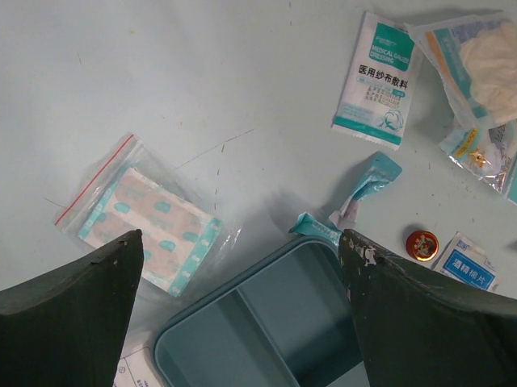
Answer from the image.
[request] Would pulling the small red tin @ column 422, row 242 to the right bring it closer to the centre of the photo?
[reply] No.
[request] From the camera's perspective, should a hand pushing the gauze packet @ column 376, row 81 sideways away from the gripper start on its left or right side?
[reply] Left.
